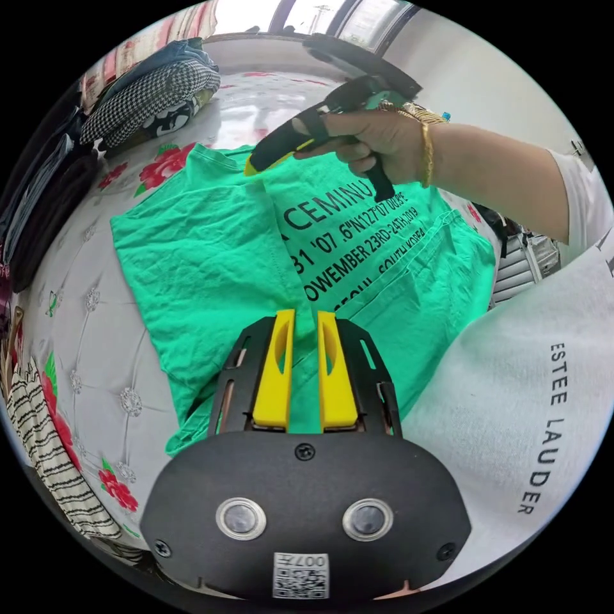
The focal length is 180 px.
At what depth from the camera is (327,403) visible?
67 millimetres

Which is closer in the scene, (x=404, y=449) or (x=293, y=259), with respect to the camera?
(x=404, y=449)

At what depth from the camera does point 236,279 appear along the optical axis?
6.38 inches

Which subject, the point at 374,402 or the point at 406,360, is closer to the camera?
the point at 374,402

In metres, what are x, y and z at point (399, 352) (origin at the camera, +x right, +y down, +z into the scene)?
(0.105, 0.047, 0.192)

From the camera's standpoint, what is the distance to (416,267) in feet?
0.756

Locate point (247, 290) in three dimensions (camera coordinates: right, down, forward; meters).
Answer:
(-0.058, -0.021, 0.164)

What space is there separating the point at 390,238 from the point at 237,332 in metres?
0.237

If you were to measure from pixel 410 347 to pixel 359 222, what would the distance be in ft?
0.590

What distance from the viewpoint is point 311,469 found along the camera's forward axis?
0.041 meters

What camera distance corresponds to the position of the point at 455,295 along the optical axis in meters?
0.238

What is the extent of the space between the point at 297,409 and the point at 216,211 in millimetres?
234

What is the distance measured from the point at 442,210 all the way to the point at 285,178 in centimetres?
35.1

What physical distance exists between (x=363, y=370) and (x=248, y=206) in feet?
0.676

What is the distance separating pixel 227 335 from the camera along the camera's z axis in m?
0.145

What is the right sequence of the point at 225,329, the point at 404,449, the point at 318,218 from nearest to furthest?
the point at 404,449 < the point at 225,329 < the point at 318,218

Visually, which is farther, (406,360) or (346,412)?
(406,360)

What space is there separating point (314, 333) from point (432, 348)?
157 millimetres

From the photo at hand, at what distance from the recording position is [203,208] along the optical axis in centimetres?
17.0

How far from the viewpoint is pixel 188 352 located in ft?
0.428

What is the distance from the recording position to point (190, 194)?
163 mm

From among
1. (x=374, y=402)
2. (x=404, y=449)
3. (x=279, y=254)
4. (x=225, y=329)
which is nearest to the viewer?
(x=404, y=449)

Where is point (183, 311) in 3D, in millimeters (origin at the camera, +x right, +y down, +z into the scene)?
(-117, -1, 145)
